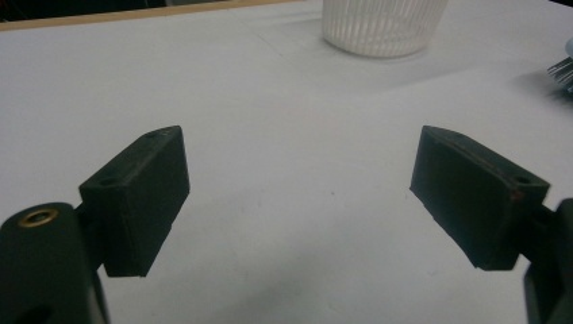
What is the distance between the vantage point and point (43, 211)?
6.6 centimetres

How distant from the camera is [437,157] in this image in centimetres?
9.1

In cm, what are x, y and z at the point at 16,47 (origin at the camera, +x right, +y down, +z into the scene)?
(-24.6, -10.5, 26.6)

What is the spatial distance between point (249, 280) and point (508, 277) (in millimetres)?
121

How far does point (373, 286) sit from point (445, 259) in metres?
0.041

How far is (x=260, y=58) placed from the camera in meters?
0.285

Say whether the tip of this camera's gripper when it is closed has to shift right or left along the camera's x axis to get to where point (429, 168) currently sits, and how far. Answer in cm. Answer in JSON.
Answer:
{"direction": "right", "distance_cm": 4.2}

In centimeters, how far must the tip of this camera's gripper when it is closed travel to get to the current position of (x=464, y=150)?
5.2

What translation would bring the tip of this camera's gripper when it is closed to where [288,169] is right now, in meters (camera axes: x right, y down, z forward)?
(-0.004, 0.009, 0.071)

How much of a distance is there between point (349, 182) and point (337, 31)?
0.190 m

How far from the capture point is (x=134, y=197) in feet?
0.229

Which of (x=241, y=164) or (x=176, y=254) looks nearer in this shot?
(x=176, y=254)

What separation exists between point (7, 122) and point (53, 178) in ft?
0.236

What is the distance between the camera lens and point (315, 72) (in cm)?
27.1

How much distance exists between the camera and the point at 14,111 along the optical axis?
0.199 m

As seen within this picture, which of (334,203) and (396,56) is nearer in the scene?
(334,203)

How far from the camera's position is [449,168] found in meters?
0.086

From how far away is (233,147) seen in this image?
0.620 ft

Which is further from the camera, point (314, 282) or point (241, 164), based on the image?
point (241, 164)

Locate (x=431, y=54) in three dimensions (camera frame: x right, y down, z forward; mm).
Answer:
(158, -118, 319)

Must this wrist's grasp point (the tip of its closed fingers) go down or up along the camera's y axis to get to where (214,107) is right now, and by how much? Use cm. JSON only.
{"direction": "up", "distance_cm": 3.7}

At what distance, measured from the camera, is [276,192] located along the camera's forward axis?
16.4 cm

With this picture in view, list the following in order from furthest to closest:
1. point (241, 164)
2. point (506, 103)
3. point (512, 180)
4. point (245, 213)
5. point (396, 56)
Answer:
1. point (396, 56)
2. point (506, 103)
3. point (241, 164)
4. point (245, 213)
5. point (512, 180)

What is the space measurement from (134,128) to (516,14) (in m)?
0.561

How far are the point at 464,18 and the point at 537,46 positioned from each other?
0.105 meters

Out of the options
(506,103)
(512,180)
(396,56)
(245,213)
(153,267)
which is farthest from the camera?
(396,56)

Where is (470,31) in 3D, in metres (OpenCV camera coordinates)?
(0.241, -0.172, 0.381)
